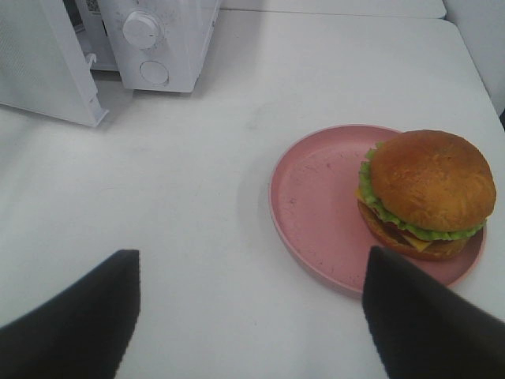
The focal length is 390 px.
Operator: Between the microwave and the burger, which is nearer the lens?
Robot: burger
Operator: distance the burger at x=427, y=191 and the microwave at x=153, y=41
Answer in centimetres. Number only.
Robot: 32.7
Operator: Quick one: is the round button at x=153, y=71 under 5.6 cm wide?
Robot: Yep.
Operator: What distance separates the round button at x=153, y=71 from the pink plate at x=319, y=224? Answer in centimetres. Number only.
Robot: 28.4
